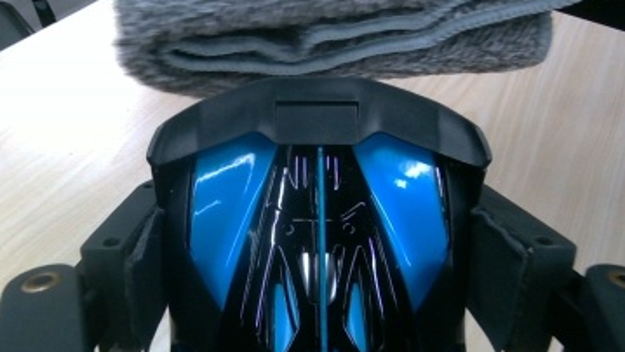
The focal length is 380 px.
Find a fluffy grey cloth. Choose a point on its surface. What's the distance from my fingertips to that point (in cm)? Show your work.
Where the fingertips would meet: pixel (304, 199), depth ≈ 11.4 cm
Fluffy grey cloth: pixel (227, 25), depth ≈ 12.4 cm
Forward = object depth - fingertip depth = 12.4 - 11.4 = 1.0 cm
Right of the fingertips ≈ -2.4 cm
Down from the fingertips ≈ -5.6 cm
Distance = √(forward² + right² + down²) = √(1.0² + (-2.4)² + (-5.6)²) = 6.2 cm
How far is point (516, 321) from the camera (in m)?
0.062
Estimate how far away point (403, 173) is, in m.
0.072
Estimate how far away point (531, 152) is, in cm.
26.7
